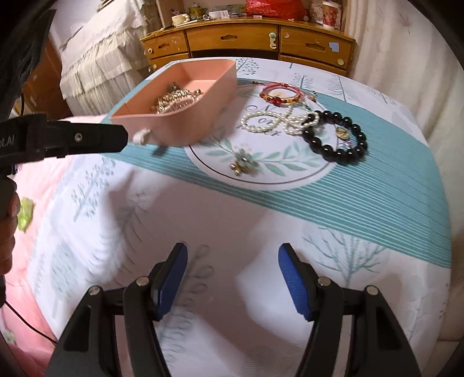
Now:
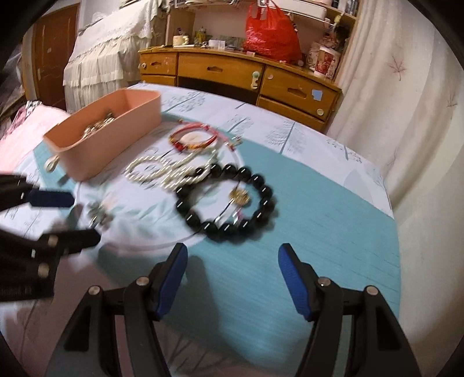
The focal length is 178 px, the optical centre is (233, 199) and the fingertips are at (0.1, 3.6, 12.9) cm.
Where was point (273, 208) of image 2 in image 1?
[365, 139]
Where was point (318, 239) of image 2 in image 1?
[395, 161]
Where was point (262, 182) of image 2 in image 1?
[351, 122]
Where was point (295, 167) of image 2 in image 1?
[359, 111]
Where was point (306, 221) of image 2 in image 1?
[384, 148]
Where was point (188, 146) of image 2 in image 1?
[286, 100]
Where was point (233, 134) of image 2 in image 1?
[306, 89]
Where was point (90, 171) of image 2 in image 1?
[200, 133]
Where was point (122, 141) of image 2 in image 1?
[220, 103]
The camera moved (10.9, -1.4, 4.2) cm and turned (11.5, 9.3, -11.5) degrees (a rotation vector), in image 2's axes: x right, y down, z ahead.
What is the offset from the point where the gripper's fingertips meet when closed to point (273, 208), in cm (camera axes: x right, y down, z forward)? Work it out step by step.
Same point in image 1: (365, 139)
Lens distortion: too large to triangulate
Depth ≈ 15.8 cm
Right of the camera = (x − centre x) × depth / focal length = (273 − 233) × 15.8 / 178 = 3.6 cm
Down from the camera = (y − centre y) × depth / focal length = (208 − 199) × 15.8 / 178 = 0.8 cm
From the fingertips = (right, down, depth) − fingertips = (3.6, 0.8, 15.8) − (0.1, 3.6, 12.9) = (3.5, -2.8, 2.9) cm
Between the fingers? no
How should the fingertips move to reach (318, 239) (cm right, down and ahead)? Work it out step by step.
Same point in image 1: (395, 161)
Lens distortion: too large to triangulate
Depth ≈ 15.5 cm
Right of the camera ≈ 8.3 cm
Down from the camera ≈ 3.9 cm
From the fingertips = (right, down, depth) − fingertips = (8.3, 3.9, 15.5) − (0.1, 3.6, 12.9) = (8.2, 0.3, 2.6) cm
Between the fingers? no
